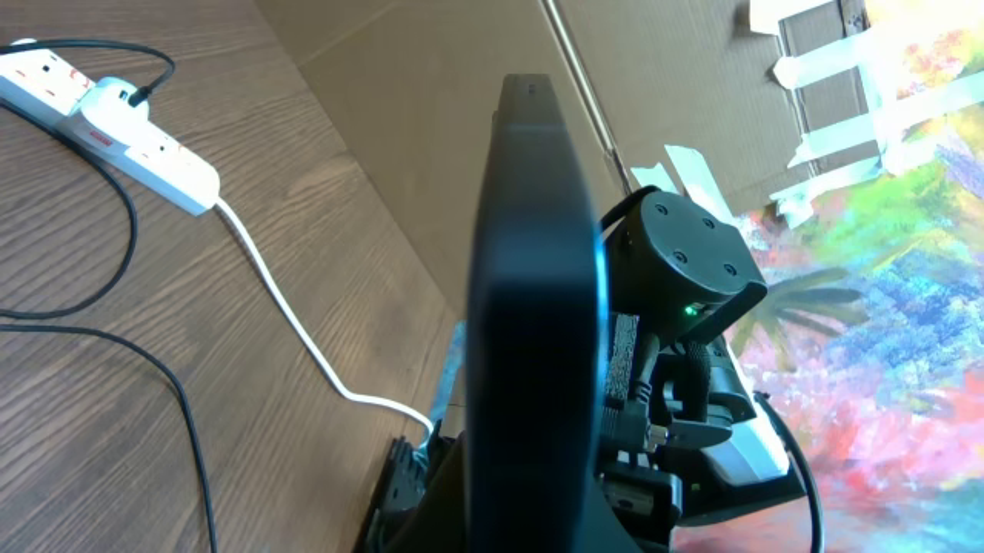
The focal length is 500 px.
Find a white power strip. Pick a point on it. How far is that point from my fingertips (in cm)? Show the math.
Where the fingertips would meet: at (488, 454), depth ≈ 9.5 cm
White power strip: at (80, 106), depth ≈ 44.0 cm
Forward = object depth − fingertip depth = 44.0 − 9.5 = 34.5 cm
Right of the fingertips ≈ -36.6 cm
Down from the fingertips ≈ -18.6 cm
Total distance = √(forward² + right² + down²) = √(34.5² + (-36.6)² + (-18.6)²) = 53.6 cm
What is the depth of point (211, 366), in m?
0.512
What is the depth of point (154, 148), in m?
0.517
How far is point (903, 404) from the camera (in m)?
1.125
